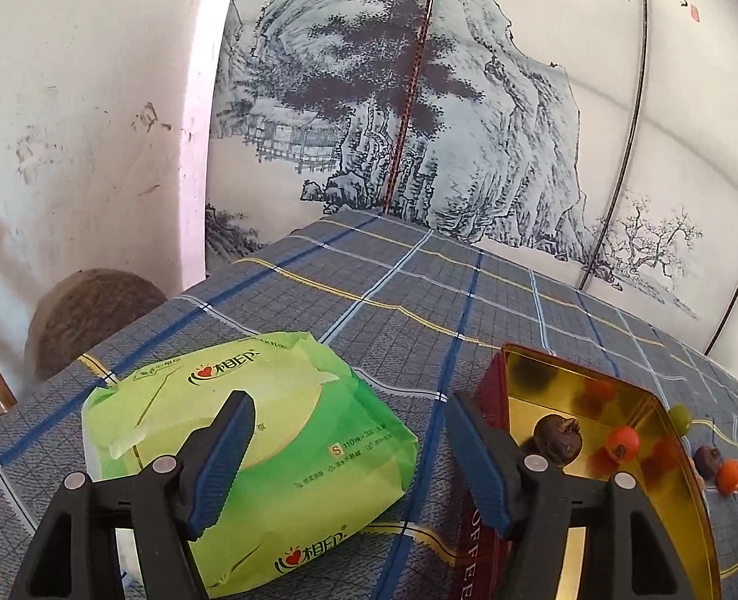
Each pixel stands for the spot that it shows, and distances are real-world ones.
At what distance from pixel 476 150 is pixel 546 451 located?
1.990 feet

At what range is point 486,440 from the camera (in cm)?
8.4

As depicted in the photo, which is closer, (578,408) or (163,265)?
(578,408)

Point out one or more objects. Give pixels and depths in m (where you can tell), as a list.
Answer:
- painted screen (463, 101): 0.582 m
- green tissue pack (250, 440)
- dark fruit (558, 437): 0.188 m
- tin (681, 495)

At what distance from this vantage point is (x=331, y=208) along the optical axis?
2.475ft

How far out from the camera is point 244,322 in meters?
0.27

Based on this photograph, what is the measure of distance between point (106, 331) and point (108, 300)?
0.07m

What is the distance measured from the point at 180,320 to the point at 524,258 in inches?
27.08

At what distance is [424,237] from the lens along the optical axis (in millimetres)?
590

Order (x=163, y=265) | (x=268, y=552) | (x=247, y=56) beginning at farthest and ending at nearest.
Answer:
1. (x=163, y=265)
2. (x=247, y=56)
3. (x=268, y=552)

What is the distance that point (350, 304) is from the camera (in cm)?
33.3

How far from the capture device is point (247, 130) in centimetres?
70.7

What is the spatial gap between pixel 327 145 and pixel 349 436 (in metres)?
0.69

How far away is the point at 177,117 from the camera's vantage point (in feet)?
2.25

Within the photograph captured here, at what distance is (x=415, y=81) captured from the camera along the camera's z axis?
0.58m

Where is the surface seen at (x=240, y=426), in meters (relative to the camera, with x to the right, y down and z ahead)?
(-0.039, 0.039, 0.093)

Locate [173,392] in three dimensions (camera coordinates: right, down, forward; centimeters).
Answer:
(-7.6, 3.6, 11.2)

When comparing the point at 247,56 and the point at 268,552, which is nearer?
the point at 268,552
